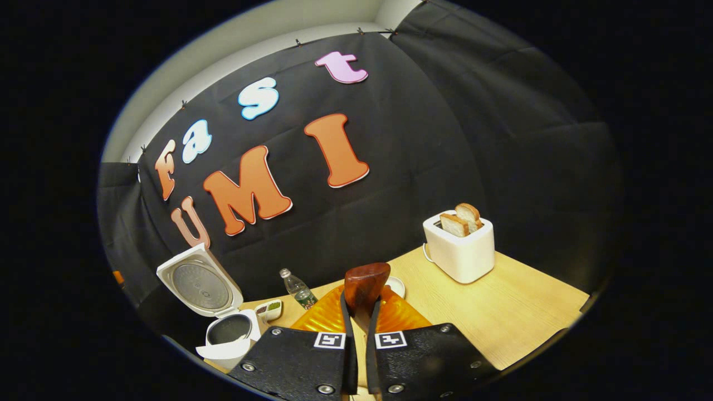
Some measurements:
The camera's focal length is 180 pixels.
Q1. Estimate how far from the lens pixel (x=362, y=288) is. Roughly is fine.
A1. 10 centimeters

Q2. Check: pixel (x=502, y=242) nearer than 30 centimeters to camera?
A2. no

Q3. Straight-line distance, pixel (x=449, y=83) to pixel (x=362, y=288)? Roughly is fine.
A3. 89 centimeters

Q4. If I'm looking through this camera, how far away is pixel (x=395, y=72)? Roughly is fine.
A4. 59 centimeters

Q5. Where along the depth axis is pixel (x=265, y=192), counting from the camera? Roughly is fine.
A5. 62 centimeters

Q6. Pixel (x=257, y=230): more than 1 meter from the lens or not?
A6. no

